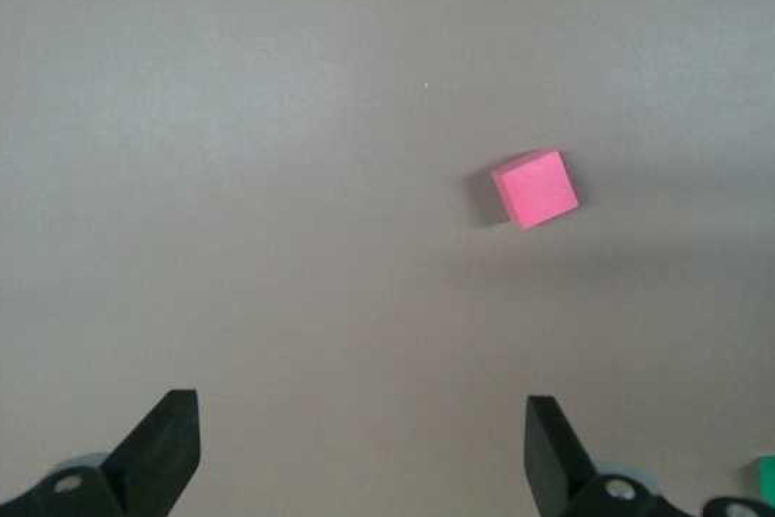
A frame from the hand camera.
(1) Using the camera on my hand, how far up or down is the red foam cube from where I point?
Solution: 2.2 in up
(2) what's the forward distance to the red foam cube from the fingertips along the gripper's axis
Solution: roughly 15.0 in
(3) am i left of the red foam cube
Return a boolean.
Solution: true
